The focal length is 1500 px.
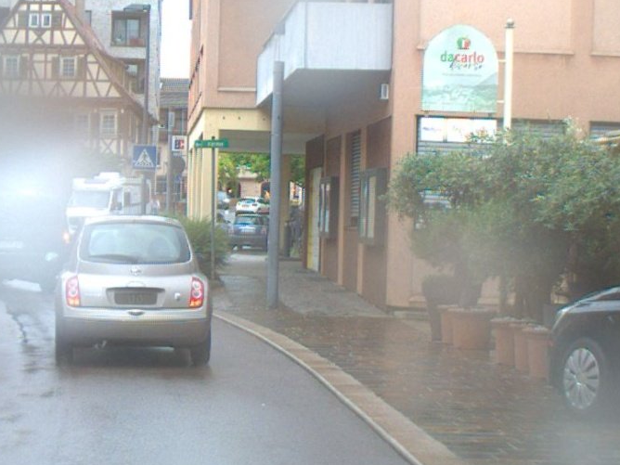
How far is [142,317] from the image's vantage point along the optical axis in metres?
15.0

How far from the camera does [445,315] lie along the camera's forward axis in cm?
1920

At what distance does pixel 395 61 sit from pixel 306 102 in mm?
7814

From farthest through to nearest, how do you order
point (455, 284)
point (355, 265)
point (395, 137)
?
point (355, 265), point (395, 137), point (455, 284)

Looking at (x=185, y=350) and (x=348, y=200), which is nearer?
(x=185, y=350)

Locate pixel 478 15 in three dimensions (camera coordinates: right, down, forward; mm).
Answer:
(2641, -3276, 23887)

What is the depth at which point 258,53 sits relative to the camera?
107 ft

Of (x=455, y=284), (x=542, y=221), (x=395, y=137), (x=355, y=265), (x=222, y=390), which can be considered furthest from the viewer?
(x=355, y=265)

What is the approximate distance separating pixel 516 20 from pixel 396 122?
12.7 feet

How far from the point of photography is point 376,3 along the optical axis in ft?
87.8

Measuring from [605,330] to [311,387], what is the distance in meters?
3.05

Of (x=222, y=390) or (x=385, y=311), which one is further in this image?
(x=385, y=311)

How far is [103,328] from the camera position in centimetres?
1496

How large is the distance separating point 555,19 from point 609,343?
522 inches

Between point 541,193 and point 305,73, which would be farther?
point 305,73

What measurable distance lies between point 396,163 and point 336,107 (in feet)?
26.0

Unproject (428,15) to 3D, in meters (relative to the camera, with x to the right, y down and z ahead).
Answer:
(1.85, -3.26, 23.79)

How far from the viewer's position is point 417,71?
77.7ft

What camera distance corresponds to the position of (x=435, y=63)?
66.6 feet

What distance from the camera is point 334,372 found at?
14.4m

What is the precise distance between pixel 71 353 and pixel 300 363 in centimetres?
245

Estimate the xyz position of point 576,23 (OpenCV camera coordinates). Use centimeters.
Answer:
(420, -314, 2399)

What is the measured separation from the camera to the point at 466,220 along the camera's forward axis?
18287 mm
